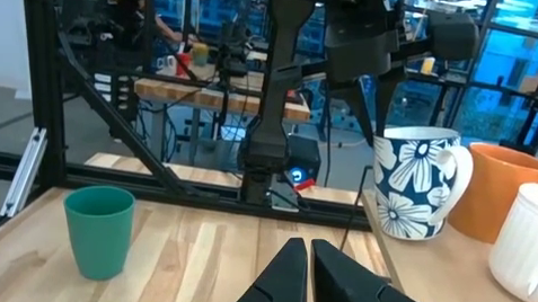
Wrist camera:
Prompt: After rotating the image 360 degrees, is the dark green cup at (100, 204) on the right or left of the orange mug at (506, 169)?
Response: left

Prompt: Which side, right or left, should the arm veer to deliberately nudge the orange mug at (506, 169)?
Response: right

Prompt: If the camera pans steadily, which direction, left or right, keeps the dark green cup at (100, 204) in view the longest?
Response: left

